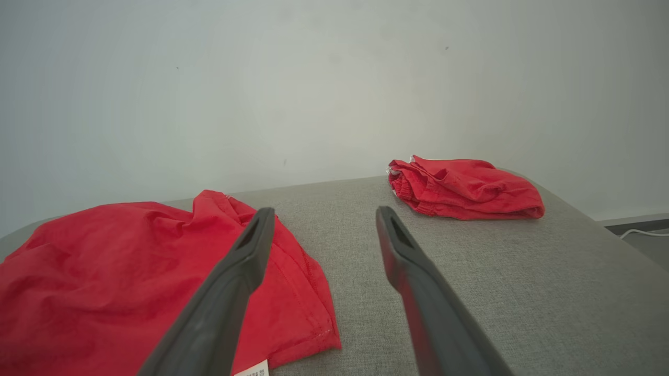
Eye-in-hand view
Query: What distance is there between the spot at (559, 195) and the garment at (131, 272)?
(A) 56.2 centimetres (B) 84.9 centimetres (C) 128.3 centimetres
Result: (B) 84.9 centimetres
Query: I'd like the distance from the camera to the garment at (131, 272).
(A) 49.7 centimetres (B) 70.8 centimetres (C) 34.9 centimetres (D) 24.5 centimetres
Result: (D) 24.5 centimetres
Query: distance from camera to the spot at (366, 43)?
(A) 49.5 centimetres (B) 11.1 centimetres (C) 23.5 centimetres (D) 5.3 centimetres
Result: (A) 49.5 centimetres
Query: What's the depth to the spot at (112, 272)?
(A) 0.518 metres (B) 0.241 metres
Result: (B) 0.241 metres
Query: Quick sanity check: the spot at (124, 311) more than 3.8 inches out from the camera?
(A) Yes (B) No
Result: (A) Yes
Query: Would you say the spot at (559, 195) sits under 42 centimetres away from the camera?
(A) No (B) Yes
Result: (A) No
